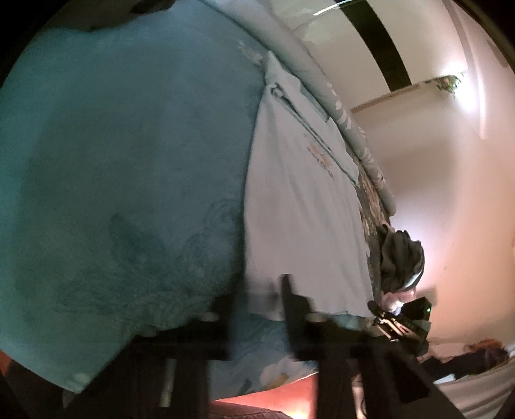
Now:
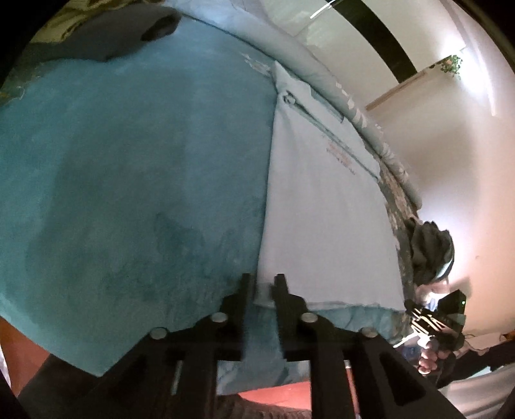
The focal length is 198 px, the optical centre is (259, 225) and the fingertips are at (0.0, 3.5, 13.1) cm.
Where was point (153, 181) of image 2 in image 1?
[113, 179]
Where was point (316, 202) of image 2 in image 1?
[290, 206]
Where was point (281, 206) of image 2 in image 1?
[254, 209]
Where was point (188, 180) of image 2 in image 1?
[153, 179]
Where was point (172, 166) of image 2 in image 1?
[137, 162]
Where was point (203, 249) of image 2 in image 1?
[163, 257]
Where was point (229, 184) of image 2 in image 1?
[199, 183]
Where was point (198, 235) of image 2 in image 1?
[159, 241]
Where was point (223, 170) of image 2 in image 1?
[194, 167]
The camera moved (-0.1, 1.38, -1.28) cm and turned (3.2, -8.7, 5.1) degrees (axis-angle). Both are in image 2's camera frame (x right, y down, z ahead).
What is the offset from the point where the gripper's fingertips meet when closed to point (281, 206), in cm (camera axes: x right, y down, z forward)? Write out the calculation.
Match in image 1: (254, 209)
Lens distortion: too large to triangulate
Depth by eye ≈ 17.6 cm
Right of the camera = (x − centre x) × depth ÷ focal length = (281 − 259) × 17.6 ÷ 198 = 2.0 cm
Down from the camera = (y − centre y) × depth ÷ focal length = (206 − 225) × 17.6 ÷ 198 = -1.7 cm
From the fingertips = (right, down, depth) − fingertips = (2.0, -1.7, 17.6) − (0.0, 3.5, 13.1) = (2.0, -5.2, 4.5) cm
Is that point where the fingertips would close? no
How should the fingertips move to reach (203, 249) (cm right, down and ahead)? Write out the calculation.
Match in image 1: (163, 257)
Lens distortion: too large to triangulate
Depth by eye ≈ 12.1 cm
Right of the camera ≈ -3.6 cm
Down from the camera ≈ 1.5 cm
From the fingertips = (right, down, depth) − fingertips = (-3.6, 1.5, 12.1) − (0.0, 3.5, 13.1) = (-3.6, -2.0, -1.0) cm
Is that point where the fingertips would close? no
